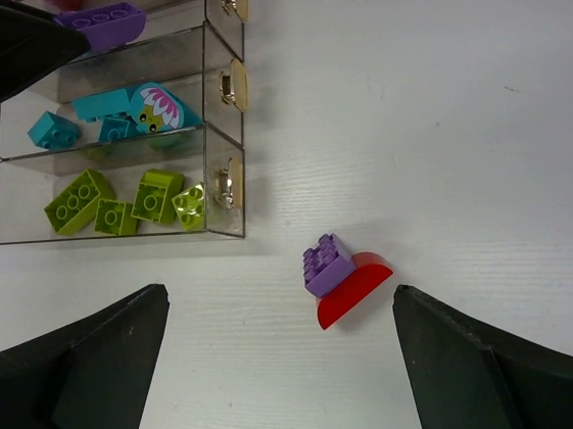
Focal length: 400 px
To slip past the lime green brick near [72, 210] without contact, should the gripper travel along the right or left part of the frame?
right
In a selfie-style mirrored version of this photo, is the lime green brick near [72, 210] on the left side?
no
